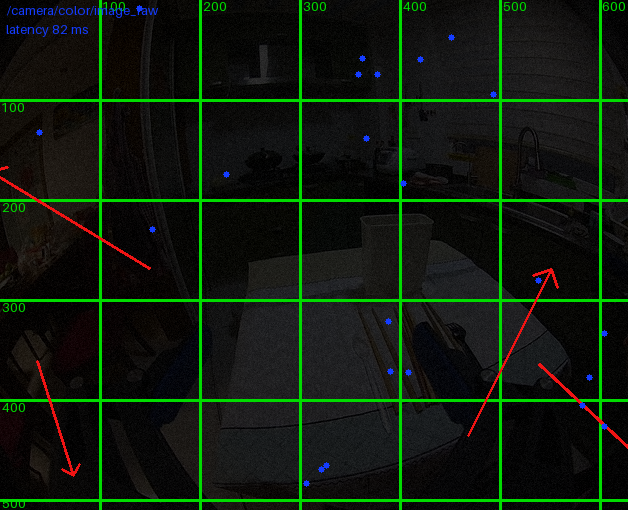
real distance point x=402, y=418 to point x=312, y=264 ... 46.8 cm
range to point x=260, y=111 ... 196.2 cm
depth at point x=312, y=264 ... 65.8 cm
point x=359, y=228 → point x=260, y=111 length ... 145.7 cm
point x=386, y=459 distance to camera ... 19.7 cm
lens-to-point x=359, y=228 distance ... 196.9 cm
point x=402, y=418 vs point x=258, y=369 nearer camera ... Point x=402, y=418
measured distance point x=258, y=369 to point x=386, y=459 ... 23.7 cm
